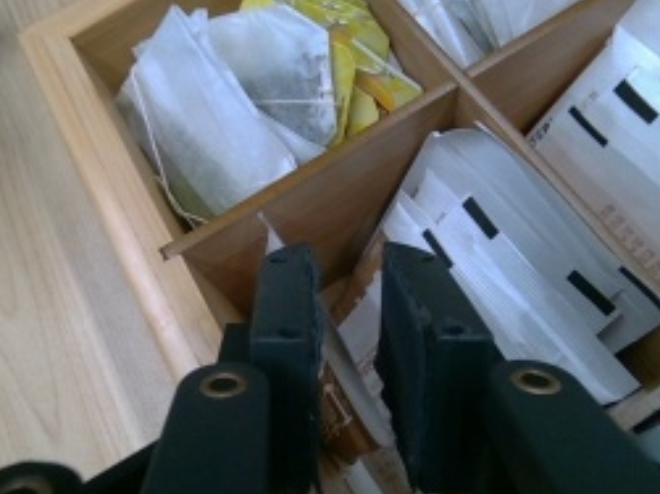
Q: Distance of the spot at pixel x=656, y=295 from the lens? Tell me briefly.
A: The spot at pixel x=656, y=295 is at a depth of 98mm.
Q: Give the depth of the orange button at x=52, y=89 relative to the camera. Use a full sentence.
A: I can't tell, because I don't see any orange button.
Q: Find any box wall. Give the pixel, then the depth in mm.
A: x=98, y=151, 126mm
Q: Roughly how far is the spot at pixel x=595, y=342 from the spot at pixel x=353, y=124 in the actual scene? Use a full sentence.
A: distance from the spot at pixel x=595, y=342 to the spot at pixel x=353, y=124 is roughly 72mm
